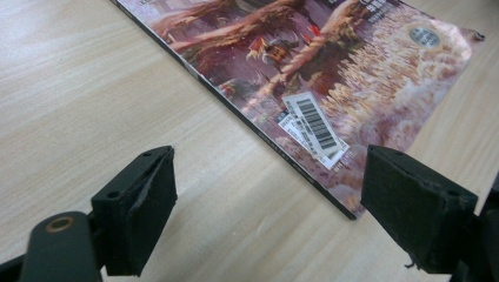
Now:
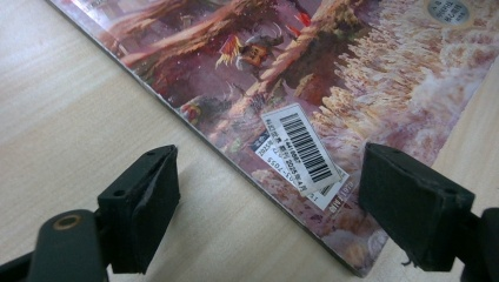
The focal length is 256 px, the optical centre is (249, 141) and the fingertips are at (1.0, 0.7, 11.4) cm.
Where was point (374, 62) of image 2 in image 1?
[368, 69]
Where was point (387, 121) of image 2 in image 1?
[377, 112]
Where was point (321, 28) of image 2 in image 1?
[328, 39]
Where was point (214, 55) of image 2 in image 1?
[245, 50]
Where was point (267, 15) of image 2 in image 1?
[286, 24]
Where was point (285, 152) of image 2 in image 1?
[300, 125]
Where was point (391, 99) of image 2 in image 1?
[380, 96]
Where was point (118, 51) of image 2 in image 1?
[167, 38]
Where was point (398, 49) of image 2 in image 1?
[386, 61]
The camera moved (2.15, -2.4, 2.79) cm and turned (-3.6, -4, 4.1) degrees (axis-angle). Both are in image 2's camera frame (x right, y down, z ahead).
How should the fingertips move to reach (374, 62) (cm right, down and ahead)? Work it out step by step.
Match in image 1: (368, 69)
Lens distortion: small
Without the rotation = (368, 69) rotated by (3.6, 4, -4.1) degrees = (387, 39)
Shift in y = 39 - 62 = -23 px
Pixels from centre = 39 - 141 = -102 px
Depth = (focal length * move down - pixels from centre * move ahead) / shift = (256 * (-2.4) - (-102) * 2.79) / (-23) = (-614.4 - (-284.58)) / (-23) = -329.82 / (-23) = 14.3 cm
Right of the camera = (x - centre x) * depth / focal length = (374 - 249) * 14.3 / 256 = 7.0 cm
Down from the camera = (y - centre y) * depth / focal length = (62 - 141) * 14.3 / 256 = -4.4 cm
Offset = (right, down, depth) - fingertips = (7.0, -4.4, 14.3) - (1.0, 0.7, 11.4) = (6.0, -5.1, 2.9) cm
Between the fingers? no
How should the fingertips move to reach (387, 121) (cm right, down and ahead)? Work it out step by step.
Match in image 1: (377, 112)
Lens distortion: small
Without the rotation = (377, 112) rotated by (3.6, 4, -4.1) degrees = (399, 84)
Shift in y = 84 - 121 = -37 px
Pixels from centre = 84 - 141 = -57 px
Depth = (focal length * move down - pixels from centre * move ahead) / shift = (256 * (-2.4) - (-57) * 2.79) / (-37) = (-614.4 - (-159.03)) / (-37) = -455.37 / (-37) = 12.3 cm
Right of the camera = (x - centre x) * depth / focal length = (387 - 249) * 12.3 / 256 = 6.6 cm
Down from the camera = (y - centre y) * depth / focal length = (121 - 141) * 12.3 / 256 = -1.0 cm
Offset = (right, down, depth) - fingertips = (6.6, -1.0, 12.3) - (1.0, 0.7, 11.4) = (5.6, -1.7, 0.9) cm
Between the fingers? no
